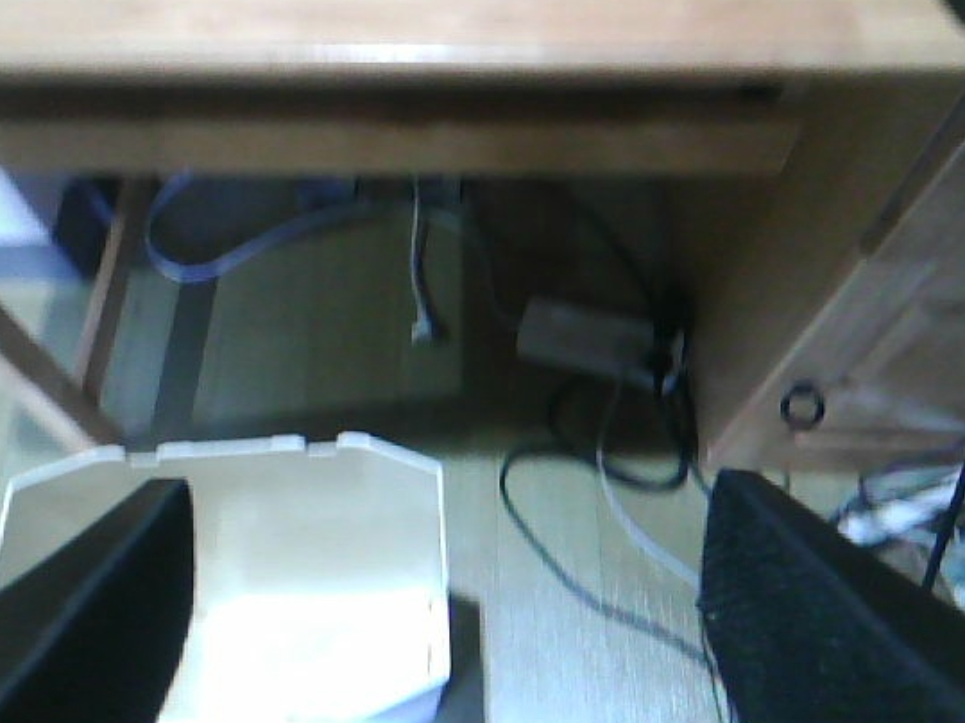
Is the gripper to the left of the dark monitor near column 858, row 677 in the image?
Yes
